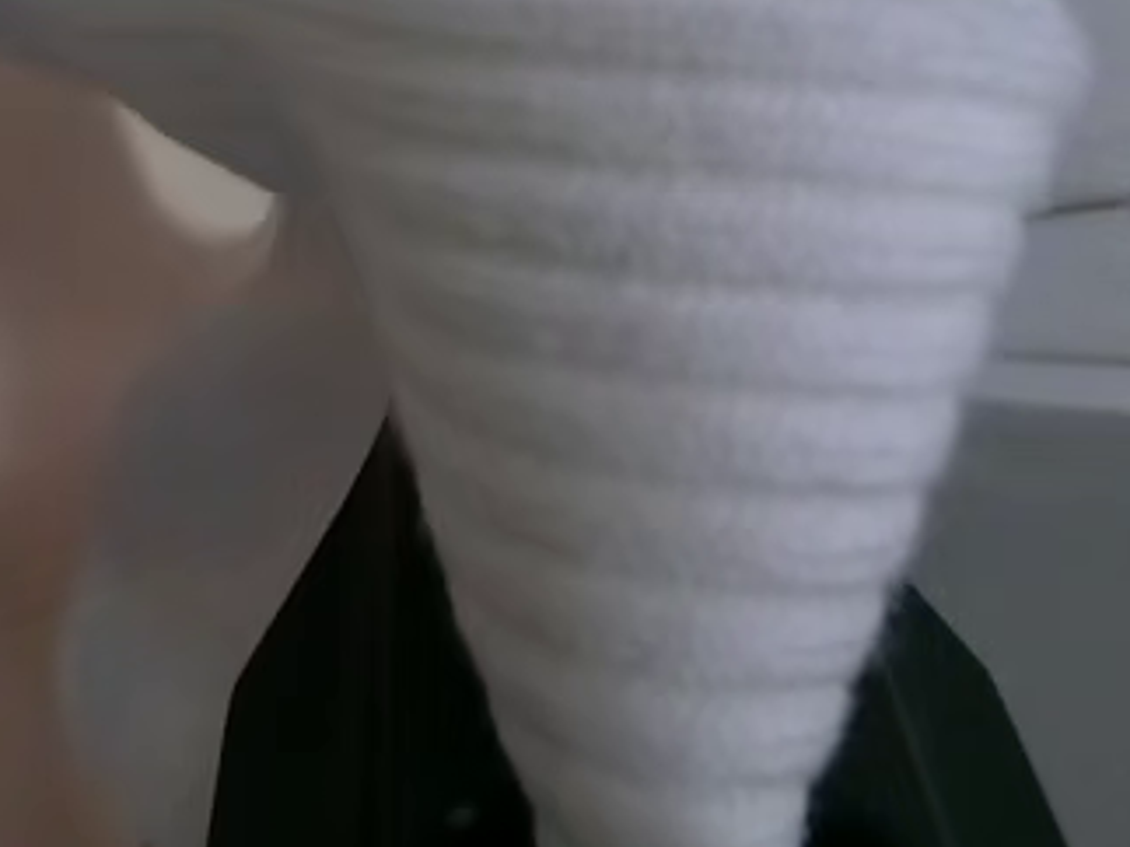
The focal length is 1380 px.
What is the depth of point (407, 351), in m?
0.06
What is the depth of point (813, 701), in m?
0.06
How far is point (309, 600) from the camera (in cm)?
6.5
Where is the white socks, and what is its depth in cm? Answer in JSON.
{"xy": [620, 320], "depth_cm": 5.4}
